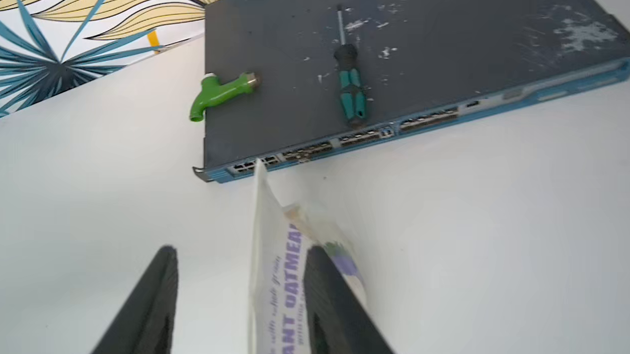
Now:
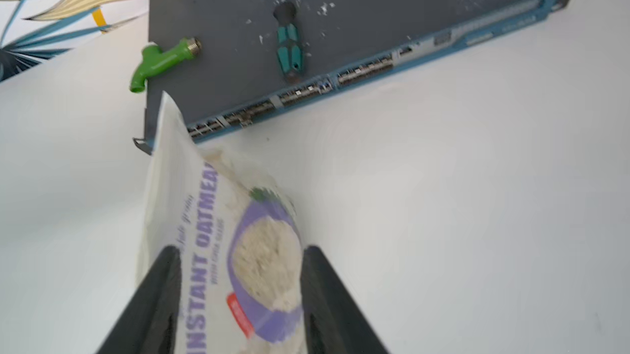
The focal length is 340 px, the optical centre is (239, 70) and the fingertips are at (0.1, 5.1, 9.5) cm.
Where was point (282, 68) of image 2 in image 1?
[345, 114]
